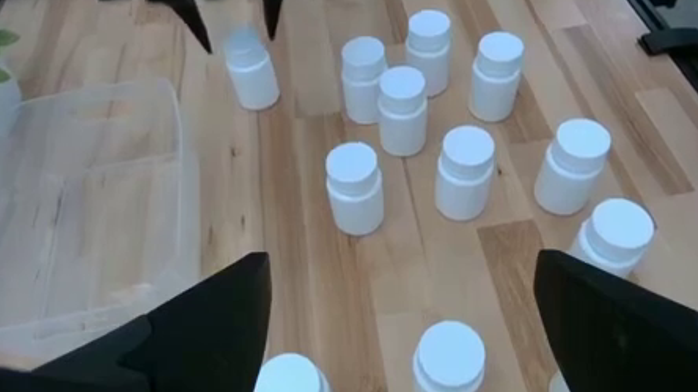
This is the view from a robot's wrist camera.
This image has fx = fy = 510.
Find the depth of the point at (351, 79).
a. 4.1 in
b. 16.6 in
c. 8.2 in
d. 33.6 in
b
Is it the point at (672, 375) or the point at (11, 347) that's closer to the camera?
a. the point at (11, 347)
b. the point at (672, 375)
b
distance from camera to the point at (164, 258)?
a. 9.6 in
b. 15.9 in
b
